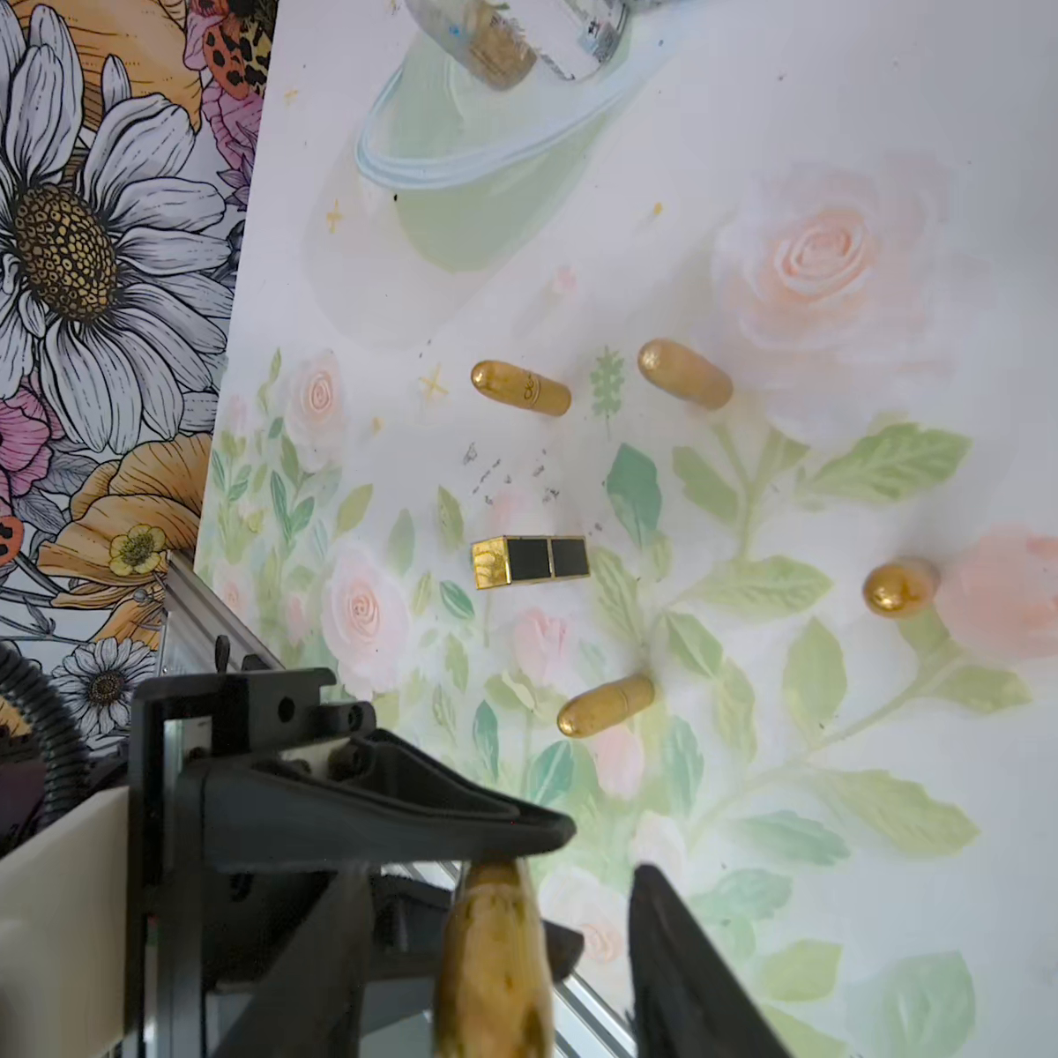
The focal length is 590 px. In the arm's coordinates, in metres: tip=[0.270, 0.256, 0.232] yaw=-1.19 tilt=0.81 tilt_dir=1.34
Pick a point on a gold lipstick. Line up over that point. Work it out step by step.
Gold lipstick: pixel (495, 954)
Spot straight below the gripper: (828, 662)
Error right in the image ≈ -0.003 m
Error up in the image ≈ -0.012 m
Image right, in the arm's axes = (cos(yaw), sin(yaw)) = (cos(-1.19), sin(-1.19)) = (0.372, -0.928)
Image up, in the arm's axes = (-sin(yaw), cos(yaw)) = (0.928, 0.372)
Move = error right × image right + error up × image up = -0.003 × (0.372, -0.928) + (-0.012) × (0.928, 0.372) = (-0.012, -0.002) m
Target = tip + move = (0.270, 0.256) + (-0.012, -0.002) = (0.258, 0.254) m
Length of the move = √((-0.012)² + (-0.002)²) = 0.012 m
Lined up before the move (within 0.02 m)? 0.012 < 0.02, so yes
